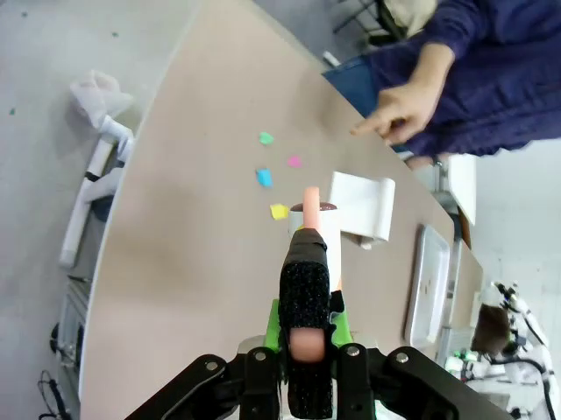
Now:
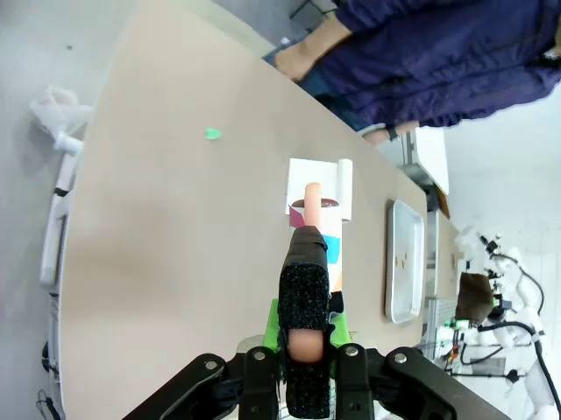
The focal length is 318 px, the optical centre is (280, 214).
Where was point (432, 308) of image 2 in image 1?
[445, 337]
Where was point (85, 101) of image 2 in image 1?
[126, 90]
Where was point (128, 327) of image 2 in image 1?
[160, 323]
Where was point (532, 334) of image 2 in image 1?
[542, 373]
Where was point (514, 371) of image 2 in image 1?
[517, 409]
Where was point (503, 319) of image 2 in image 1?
[516, 355]
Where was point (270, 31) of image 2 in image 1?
[313, 44]
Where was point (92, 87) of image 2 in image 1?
[134, 78]
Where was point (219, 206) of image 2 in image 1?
[264, 212]
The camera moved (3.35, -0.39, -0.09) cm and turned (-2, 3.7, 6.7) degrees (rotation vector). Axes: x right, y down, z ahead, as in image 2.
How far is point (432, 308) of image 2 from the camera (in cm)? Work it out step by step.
Same point in image 1: (445, 337)
Lens distortion: too large to triangulate
Depth ≈ 193.7 cm
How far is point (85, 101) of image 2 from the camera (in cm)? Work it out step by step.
Same point in image 1: (126, 90)
Lens distortion: too large to triangulate
Depth ≈ 103.1 cm
